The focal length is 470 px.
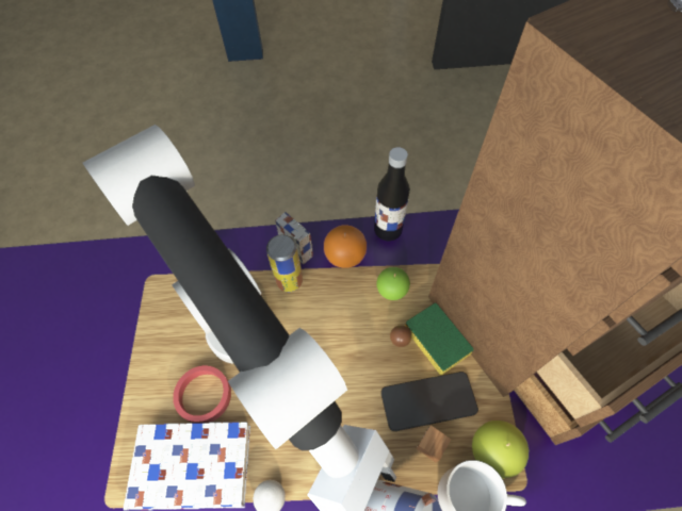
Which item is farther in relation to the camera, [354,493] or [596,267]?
[354,493]

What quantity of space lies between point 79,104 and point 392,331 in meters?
2.420

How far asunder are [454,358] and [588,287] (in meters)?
0.362

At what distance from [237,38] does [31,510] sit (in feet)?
7.839

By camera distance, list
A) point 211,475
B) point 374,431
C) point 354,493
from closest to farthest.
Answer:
point 354,493 → point 374,431 → point 211,475

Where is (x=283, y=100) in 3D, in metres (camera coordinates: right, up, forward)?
(-0.303, 0.825, 2.498)

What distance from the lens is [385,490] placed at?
2.082 feet

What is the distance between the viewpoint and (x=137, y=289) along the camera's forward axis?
0.925 metres

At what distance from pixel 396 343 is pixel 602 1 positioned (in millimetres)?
581

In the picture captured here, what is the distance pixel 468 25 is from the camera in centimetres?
237.4

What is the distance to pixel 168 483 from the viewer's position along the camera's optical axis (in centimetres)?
72.5

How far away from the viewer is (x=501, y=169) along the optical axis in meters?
0.531

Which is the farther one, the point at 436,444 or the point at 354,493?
the point at 436,444

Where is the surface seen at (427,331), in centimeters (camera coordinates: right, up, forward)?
(15.6, -13.7, 84.3)

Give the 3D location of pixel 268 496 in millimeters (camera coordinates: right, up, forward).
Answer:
(-109, -359, 699)

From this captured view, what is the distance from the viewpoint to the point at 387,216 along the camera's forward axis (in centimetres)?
89.6

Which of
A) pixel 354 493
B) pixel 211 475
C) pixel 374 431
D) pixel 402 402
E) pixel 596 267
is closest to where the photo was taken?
pixel 596 267

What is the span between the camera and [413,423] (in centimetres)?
78.6

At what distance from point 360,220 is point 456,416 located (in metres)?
0.431

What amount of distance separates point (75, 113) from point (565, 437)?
2677 mm

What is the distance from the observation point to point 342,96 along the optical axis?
2.508 m

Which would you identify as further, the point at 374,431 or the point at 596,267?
the point at 374,431

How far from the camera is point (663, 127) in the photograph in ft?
1.130
